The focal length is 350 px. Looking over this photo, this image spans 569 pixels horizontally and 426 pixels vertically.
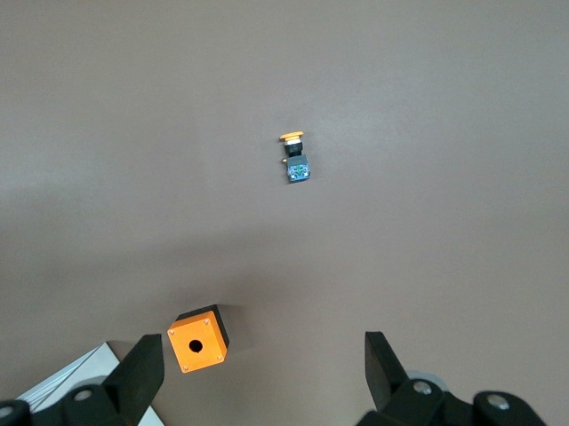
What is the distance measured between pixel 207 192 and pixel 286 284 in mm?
210

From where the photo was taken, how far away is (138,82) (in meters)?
0.562

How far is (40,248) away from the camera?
0.593 metres

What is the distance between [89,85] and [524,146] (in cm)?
73.3

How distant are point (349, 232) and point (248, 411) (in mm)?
380

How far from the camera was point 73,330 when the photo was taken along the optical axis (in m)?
0.610

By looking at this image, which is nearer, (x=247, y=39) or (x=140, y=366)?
(x=140, y=366)

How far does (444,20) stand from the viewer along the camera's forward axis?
552mm

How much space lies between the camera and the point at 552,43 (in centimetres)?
55.6

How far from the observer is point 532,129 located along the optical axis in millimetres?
572

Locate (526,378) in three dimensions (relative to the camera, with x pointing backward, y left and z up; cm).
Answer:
(-62.5, -44.0, -30.2)

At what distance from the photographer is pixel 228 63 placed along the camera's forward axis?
1.832 feet

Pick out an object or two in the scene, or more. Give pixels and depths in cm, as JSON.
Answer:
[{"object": "yellow-capped button", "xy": [295, 159], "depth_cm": 55.0}]

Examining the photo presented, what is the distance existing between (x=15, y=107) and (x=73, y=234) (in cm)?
22.9

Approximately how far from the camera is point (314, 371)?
62.3cm

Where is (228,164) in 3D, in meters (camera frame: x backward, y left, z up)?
(-0.579, 0.097, 0.084)

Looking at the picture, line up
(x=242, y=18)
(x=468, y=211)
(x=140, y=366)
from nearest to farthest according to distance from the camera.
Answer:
(x=140, y=366)
(x=242, y=18)
(x=468, y=211)

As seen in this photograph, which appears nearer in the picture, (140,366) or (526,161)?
(140,366)
